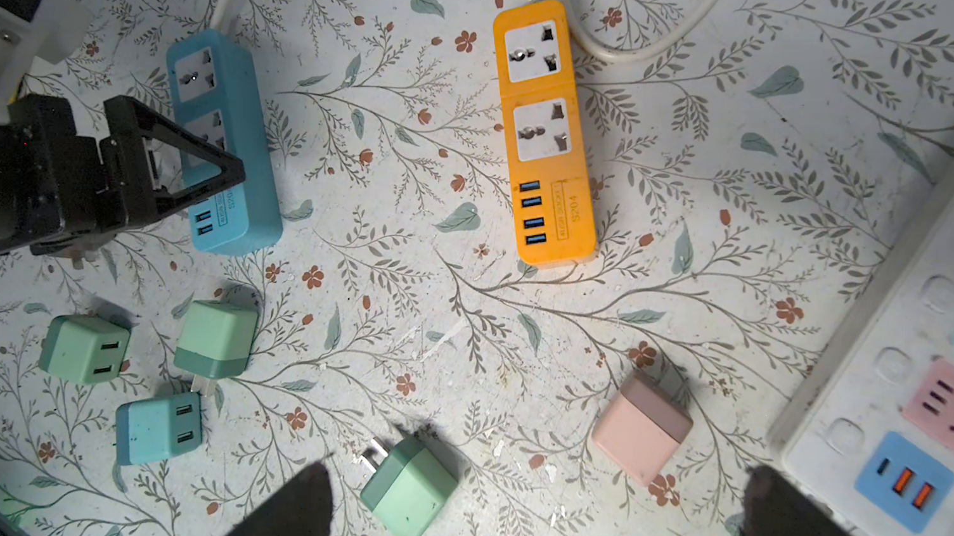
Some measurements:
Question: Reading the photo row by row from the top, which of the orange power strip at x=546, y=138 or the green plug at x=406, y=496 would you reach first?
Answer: the orange power strip

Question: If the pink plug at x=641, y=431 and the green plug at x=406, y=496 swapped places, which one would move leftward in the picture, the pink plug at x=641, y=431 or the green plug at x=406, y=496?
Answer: the pink plug

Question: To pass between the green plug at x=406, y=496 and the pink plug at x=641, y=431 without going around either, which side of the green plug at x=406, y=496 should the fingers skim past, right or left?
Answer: right

